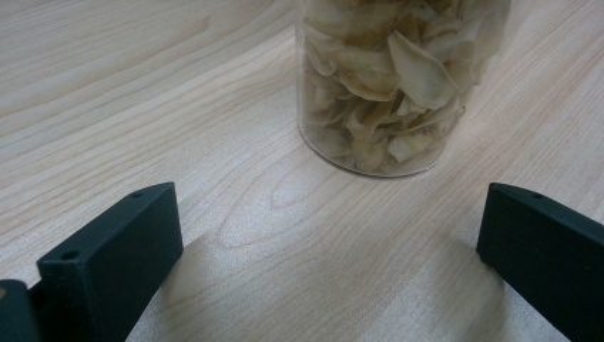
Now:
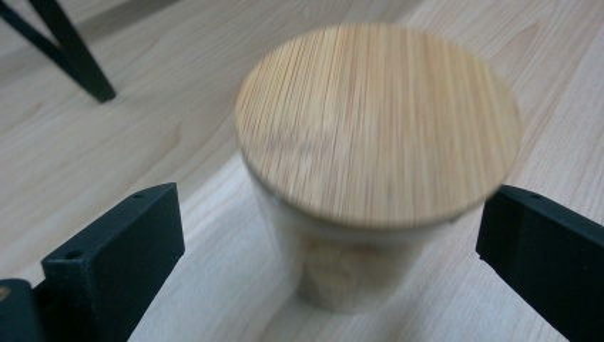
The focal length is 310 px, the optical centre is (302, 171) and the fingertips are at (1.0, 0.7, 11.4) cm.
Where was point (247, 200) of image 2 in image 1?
[272, 77]
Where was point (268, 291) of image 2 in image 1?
[289, 150]
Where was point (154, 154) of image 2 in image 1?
[180, 35]
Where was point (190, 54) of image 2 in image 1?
out of view
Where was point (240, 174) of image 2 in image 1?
[267, 57]
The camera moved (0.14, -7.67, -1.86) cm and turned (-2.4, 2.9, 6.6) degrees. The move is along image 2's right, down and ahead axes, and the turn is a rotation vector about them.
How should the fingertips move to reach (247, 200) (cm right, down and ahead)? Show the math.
In image 1: (272, 77)
Lens distortion: small
Corrected for the turn = (272, 77) rotated by (2.4, -2.9, -6.6) degrees = (244, 67)
Parallax in y = 67 - 200 = -133 px
Pixels from centre = 67 - 171 = -104 px
Depth = (focal length × move down - pixels from centre × move ahead) / parallax = (310 × (-7.67) - (-104) × (-1.86)) / (-133) = (-2377.7 - 193.44) / (-133) = -2571.14 / (-133) = 19.3 cm
Right of the camera = (x - centre x) × depth / focal length = (247 - 302) × 19.3 / 310 = -3.4 cm
Down from the camera = (y - centre y) × depth / focal length = (200 - 171) × 19.3 / 310 = 1.8 cm
Offset = (right, down, depth) - fingertips = (-3.4, 1.8, 19.3) - (1.0, 0.7, 11.4) = (-4.4, 1.1, 7.9) cm
If I closed now, would that point be between the fingertips? no
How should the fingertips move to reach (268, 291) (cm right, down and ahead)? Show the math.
In image 1: (289, 150)
Lens distortion: small
Corrected for the turn = (289, 150) rotated by (2.4, -2.9, -6.6) degrees = (270, 139)
Parallax in y = 139 - 291 = -152 px
Pixels from centre = 139 - 171 = -32 px
Depth = (focal length × move down - pixels from centre × move ahead) / parallax = (310 × (-7.67) - (-32) × (-1.86)) / (-152) = (-2377.7 - 59.52) / (-152) = -2437.22 / (-152) = 16.0 cm
Right of the camera = (x - centre x) × depth / focal length = (268 - 302) × 16.0 / 310 = -1.8 cm
Down from the camera = (y - centre y) × depth / focal length = (291 - 171) × 16.0 / 310 = 6.2 cm
Offset = (right, down, depth) - fingertips = (-1.8, 6.2, 16.0) - (1.0, 0.7, 11.4) = (-2.8, 5.5, 4.6) cm
If I closed now, would that point be between the fingertips? no
